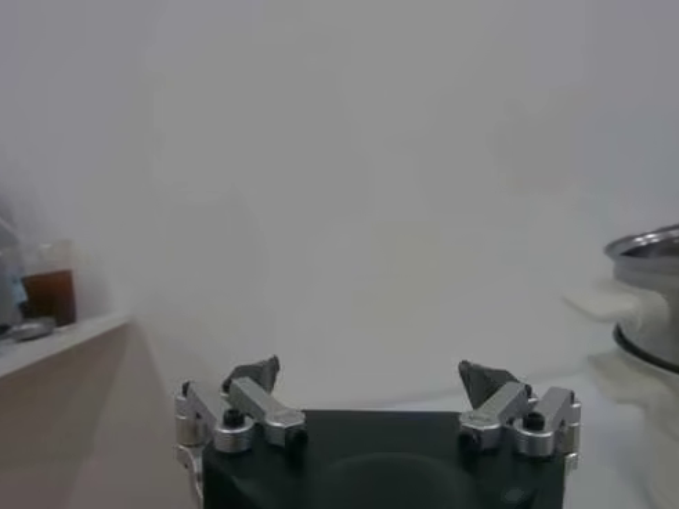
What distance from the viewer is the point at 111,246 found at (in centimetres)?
72.1

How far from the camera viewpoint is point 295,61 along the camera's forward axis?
2.176 feet

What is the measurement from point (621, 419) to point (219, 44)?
726 millimetres

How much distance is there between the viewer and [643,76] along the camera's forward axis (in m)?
0.61

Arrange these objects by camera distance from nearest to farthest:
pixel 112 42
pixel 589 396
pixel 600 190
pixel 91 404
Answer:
pixel 589 396
pixel 600 190
pixel 112 42
pixel 91 404

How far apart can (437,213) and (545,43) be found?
10.97 inches

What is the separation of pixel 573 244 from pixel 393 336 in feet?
0.96

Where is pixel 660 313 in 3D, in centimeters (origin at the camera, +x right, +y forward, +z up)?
(20.7, 28.4, -3.8)

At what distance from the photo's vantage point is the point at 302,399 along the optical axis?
708 millimetres

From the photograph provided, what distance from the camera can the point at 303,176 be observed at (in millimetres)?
677

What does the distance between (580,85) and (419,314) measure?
0.40 metres

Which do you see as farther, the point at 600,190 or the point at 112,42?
the point at 112,42

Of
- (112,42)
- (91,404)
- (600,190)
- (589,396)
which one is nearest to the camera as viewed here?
(589,396)

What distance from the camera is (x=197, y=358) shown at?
2.373 ft

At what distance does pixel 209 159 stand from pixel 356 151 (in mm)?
221

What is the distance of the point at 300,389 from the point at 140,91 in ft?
1.68

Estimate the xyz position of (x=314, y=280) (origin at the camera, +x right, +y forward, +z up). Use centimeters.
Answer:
(-3.7, 69.0, -3.9)

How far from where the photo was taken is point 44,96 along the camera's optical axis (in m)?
0.71

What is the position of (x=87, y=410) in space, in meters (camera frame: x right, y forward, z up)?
(-0.413, 0.754, -0.255)

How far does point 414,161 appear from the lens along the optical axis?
2.155ft

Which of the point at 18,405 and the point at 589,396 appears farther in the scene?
the point at 18,405

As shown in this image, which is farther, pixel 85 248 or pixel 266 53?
pixel 85 248

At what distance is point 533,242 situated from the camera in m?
0.65
